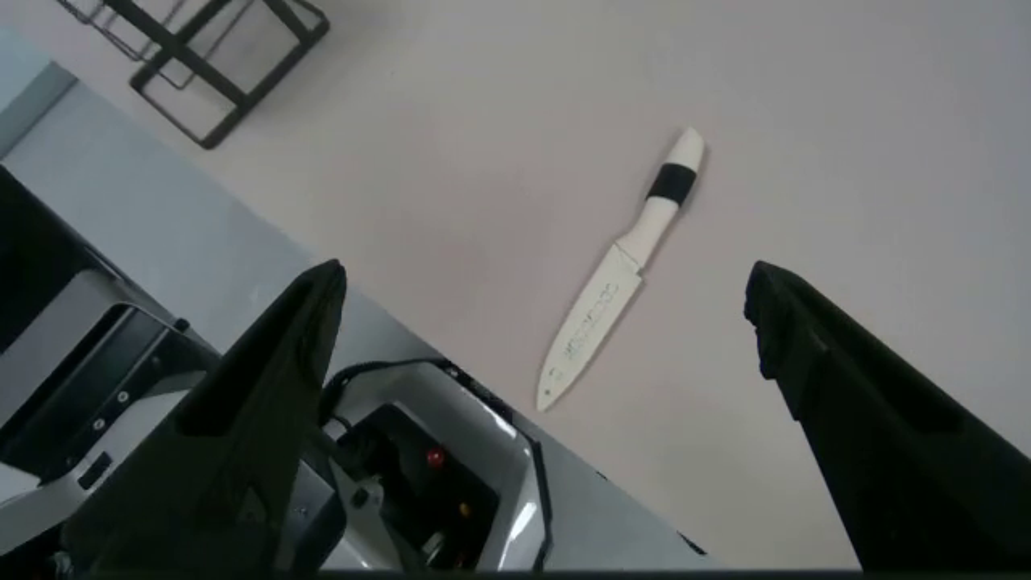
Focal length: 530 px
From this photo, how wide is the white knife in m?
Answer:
0.026 m
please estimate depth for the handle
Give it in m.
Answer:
0.321 m
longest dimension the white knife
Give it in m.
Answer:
0.191 m
